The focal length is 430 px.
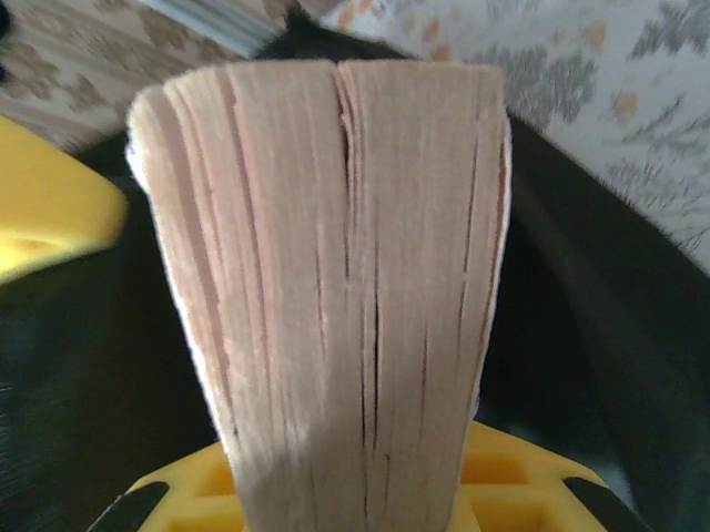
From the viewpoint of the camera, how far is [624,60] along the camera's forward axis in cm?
26.0

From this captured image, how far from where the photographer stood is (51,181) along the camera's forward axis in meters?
0.092

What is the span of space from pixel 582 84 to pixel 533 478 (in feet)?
0.942

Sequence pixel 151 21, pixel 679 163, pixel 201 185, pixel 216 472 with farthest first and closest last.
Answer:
pixel 151 21, pixel 679 163, pixel 216 472, pixel 201 185

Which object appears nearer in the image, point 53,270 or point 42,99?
point 53,270

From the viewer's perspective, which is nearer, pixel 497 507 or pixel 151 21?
pixel 497 507

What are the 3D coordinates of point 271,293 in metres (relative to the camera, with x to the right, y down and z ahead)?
(-0.010, 0.003, 0.048)

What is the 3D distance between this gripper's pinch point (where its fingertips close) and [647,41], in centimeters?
28.6

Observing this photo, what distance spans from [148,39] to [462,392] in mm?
706

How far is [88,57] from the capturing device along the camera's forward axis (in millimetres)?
554

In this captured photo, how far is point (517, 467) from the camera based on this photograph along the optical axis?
0.218 feet

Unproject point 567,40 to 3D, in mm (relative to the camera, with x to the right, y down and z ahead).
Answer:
(143, -154, 292)

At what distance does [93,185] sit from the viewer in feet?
0.322

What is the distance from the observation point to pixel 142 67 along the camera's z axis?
0.595 meters

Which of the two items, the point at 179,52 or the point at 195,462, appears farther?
the point at 179,52

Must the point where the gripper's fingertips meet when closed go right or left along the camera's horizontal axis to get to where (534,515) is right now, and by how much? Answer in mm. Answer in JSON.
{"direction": "right", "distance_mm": 23}

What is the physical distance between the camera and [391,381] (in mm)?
53

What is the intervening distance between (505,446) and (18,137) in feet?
0.371

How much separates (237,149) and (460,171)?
0.082 feet

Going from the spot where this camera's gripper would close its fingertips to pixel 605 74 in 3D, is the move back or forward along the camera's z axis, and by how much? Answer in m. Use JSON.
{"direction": "forward", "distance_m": 0.174}

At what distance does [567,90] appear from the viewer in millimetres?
285

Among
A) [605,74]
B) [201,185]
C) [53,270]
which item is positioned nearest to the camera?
[201,185]

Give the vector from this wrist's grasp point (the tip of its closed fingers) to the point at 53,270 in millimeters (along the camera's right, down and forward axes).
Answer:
(-71, -34, 5)

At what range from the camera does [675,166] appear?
0.229 meters

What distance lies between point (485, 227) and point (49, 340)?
11.2 cm

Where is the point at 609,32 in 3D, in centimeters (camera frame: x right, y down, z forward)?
(15.9, -14.7, 27.1)

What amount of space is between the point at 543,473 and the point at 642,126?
252 millimetres
